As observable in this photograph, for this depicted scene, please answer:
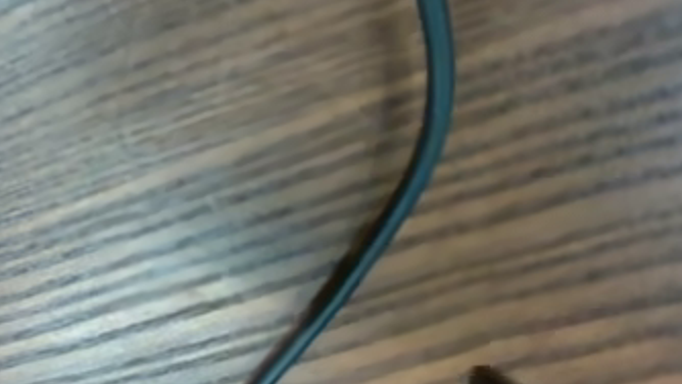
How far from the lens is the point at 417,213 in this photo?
11.7 centimetres

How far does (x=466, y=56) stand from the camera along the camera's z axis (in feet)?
0.341

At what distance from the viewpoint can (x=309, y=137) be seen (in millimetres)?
110

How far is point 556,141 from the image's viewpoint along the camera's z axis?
111 millimetres

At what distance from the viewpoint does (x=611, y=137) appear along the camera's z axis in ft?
0.362

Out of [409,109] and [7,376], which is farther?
[7,376]

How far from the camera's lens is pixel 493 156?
0.112 meters

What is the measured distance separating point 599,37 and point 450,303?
0.052 metres

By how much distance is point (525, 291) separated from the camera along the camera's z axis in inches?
4.93

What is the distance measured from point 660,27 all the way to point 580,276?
4.4 cm

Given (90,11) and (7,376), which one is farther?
(7,376)

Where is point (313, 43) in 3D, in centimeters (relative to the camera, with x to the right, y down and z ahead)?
(-0.4, -2.3, 10.2)

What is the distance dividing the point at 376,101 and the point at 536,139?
2.6 centimetres

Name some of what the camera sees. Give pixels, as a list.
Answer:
- cable (423,164)

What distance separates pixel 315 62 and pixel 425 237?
37 millimetres

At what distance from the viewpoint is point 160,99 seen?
0.107 metres

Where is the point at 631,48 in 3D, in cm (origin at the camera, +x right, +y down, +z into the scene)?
(4.1, -2.1, 10.3)
